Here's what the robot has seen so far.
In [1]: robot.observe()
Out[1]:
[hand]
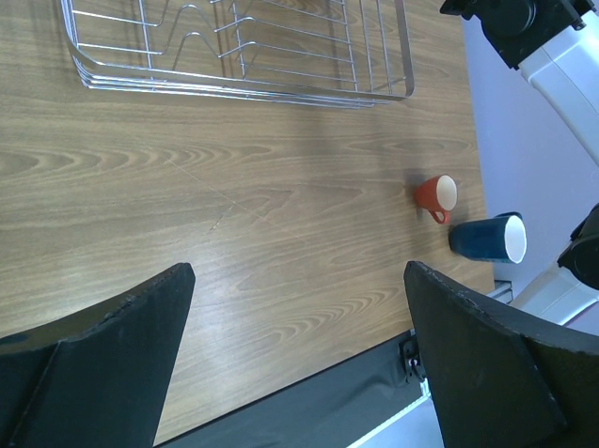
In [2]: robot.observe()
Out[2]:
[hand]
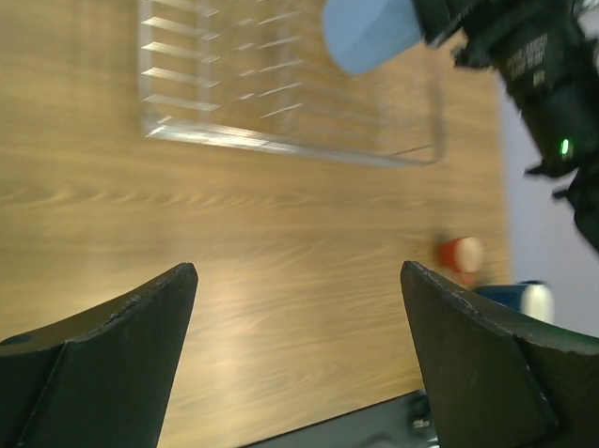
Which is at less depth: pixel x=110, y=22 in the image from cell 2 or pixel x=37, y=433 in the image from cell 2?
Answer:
pixel x=37, y=433 in the image from cell 2
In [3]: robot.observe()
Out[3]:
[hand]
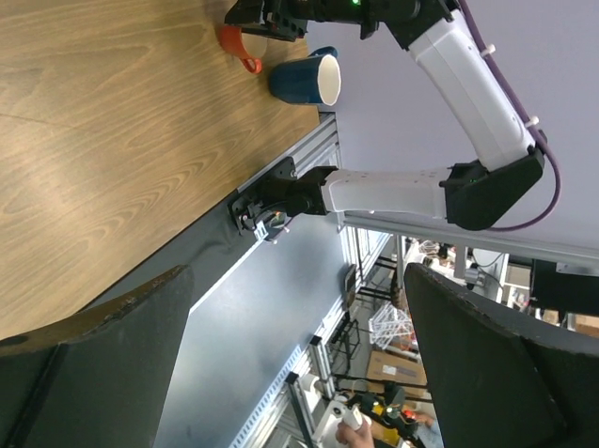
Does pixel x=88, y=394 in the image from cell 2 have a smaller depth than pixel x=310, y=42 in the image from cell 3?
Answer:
yes
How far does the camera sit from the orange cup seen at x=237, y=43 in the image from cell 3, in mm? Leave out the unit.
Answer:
542
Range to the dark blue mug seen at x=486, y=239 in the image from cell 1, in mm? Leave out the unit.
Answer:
644
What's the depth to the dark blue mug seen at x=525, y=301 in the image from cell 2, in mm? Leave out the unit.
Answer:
616
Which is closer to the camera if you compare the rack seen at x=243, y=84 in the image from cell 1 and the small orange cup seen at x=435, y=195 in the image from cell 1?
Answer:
rack
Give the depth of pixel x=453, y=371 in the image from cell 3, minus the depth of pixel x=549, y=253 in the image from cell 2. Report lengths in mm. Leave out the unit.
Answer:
-687
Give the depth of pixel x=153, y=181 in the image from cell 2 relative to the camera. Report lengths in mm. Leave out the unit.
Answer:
412
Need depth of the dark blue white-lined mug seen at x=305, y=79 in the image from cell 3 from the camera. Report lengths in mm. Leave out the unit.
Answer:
622
